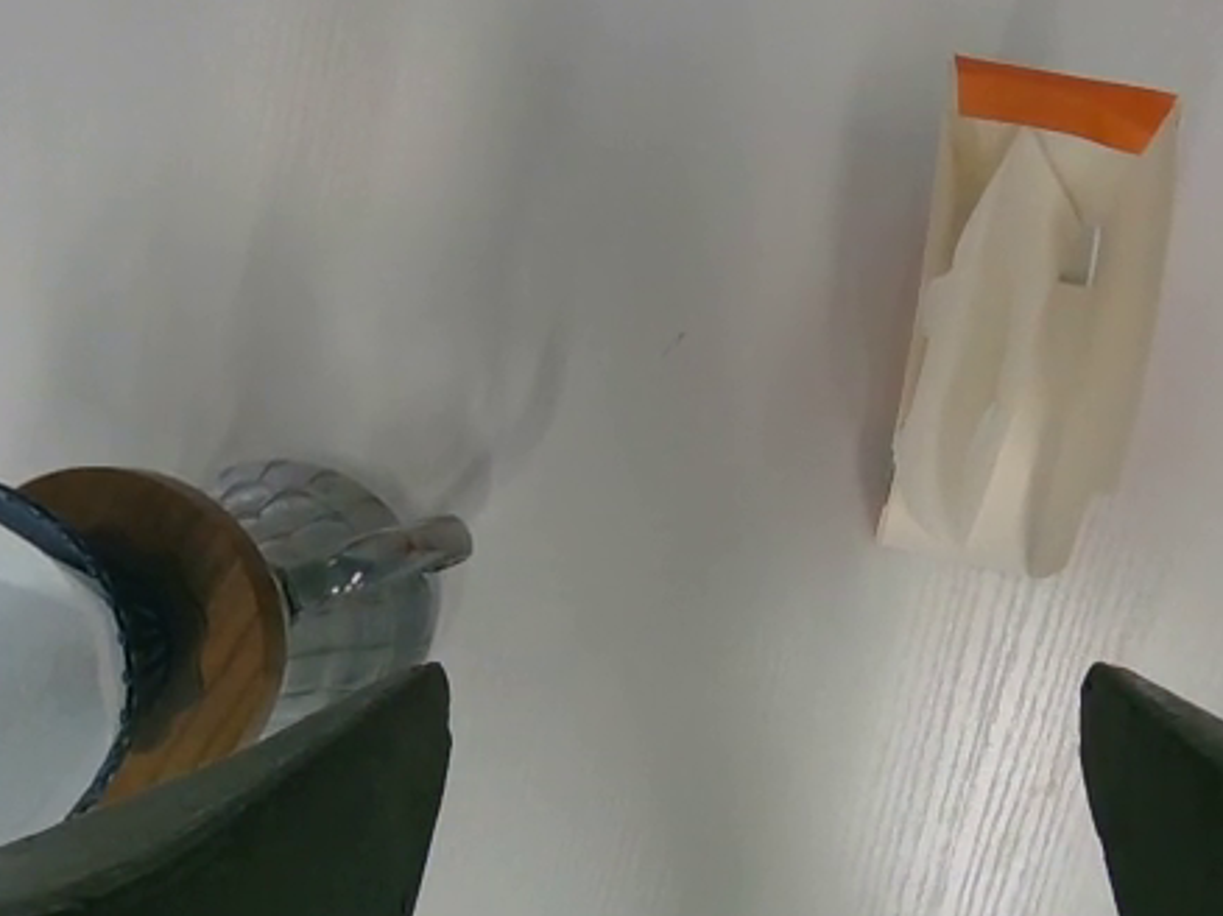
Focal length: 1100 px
> Estimate depth: the cream paper packet near <1028, 333>. Answer in centimetres.
30.9 cm
> How wide is the cream paper packet near <1028, 333> where the fingers would close on it (centimetres)?
5.8 cm
